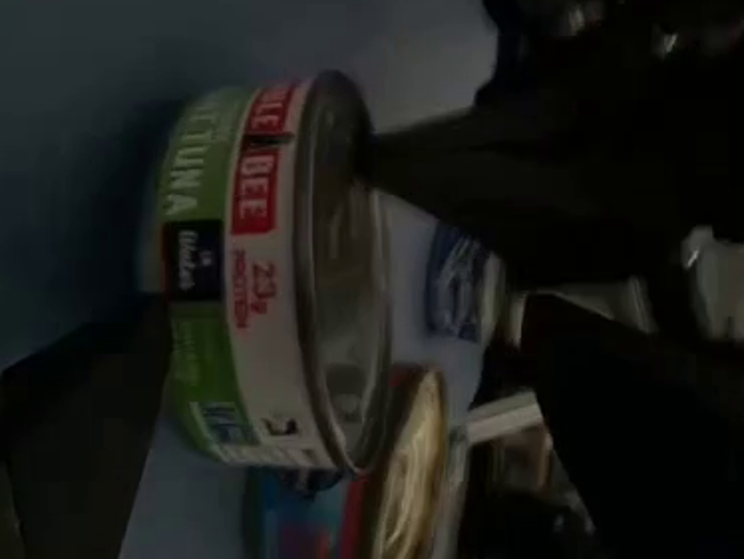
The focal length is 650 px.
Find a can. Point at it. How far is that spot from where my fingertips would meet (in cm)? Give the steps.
Where the fingertips would meet: pixel (346, 321), depth ~ 11.0 cm
Can: pixel (267, 211), depth ~ 11.9 cm
Forward = object depth - fingertip depth = 11.9 - 11.0 = 0.9 cm
Right of the fingertips ~ -1.4 cm
Down from the fingertips ~ -1.8 cm
Straight-line distance = sqrt(forward**2 + right**2 + down**2) = sqrt(0.9**2 + (-1.4)**2 + (-1.8)**2) = 2.5 cm
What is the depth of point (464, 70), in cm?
43.0
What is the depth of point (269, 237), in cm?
11.9
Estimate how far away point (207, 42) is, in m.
0.158
